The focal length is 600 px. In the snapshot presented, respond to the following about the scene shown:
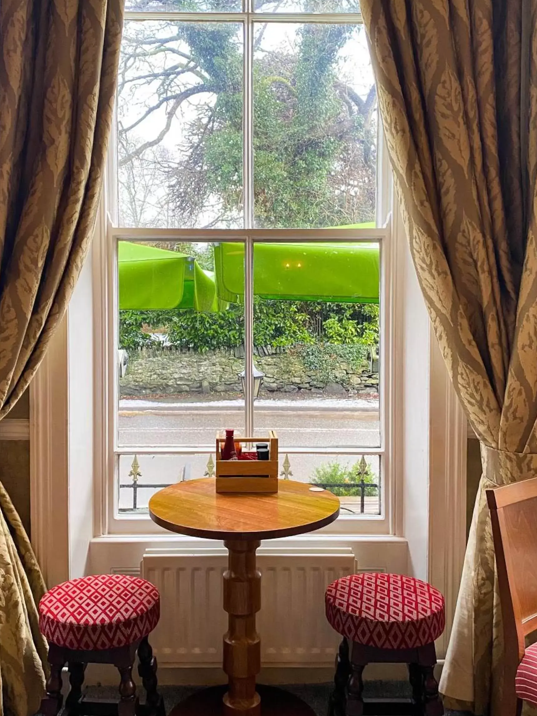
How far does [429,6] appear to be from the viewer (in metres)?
1.74

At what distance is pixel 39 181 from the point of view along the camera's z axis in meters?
1.73

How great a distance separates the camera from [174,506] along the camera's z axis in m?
1.72

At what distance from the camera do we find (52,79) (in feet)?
5.68

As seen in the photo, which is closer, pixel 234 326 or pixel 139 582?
pixel 139 582

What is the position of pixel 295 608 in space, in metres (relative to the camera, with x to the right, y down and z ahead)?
(0.09, 0.84, 2.06)

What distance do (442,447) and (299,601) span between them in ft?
2.33

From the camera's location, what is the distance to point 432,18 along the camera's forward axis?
1746 mm

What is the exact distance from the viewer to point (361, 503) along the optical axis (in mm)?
2260

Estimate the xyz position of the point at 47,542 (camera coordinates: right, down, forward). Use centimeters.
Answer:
(-72, 60, 195)

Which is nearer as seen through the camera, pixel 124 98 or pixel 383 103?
pixel 383 103

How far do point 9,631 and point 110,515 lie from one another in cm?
51

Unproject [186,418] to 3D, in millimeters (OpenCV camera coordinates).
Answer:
(-308, 225, 2228)

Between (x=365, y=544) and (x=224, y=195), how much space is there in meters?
1.35

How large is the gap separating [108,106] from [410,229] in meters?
1.01

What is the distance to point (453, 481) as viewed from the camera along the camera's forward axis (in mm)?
2014

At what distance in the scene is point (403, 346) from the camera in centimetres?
220

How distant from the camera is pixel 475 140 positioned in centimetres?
177

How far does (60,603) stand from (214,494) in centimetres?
52

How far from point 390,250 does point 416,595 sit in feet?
3.76
